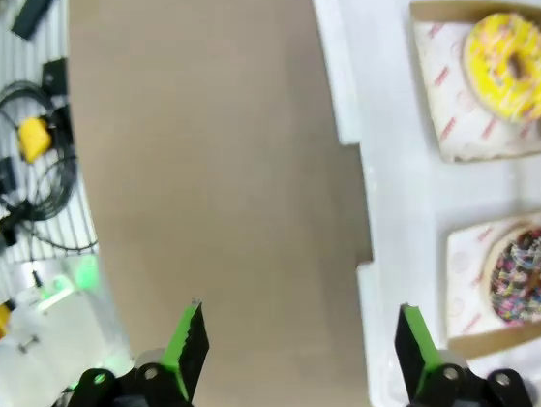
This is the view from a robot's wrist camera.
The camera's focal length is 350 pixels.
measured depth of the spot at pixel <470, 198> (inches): 10.8
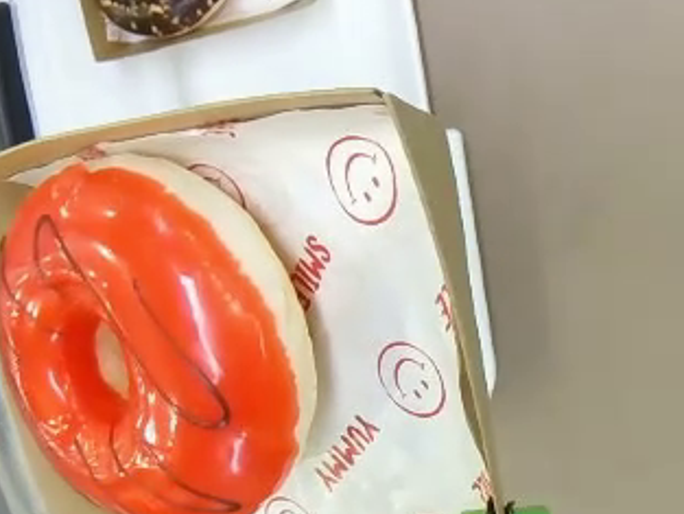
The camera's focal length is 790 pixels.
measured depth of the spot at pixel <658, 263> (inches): 16.8
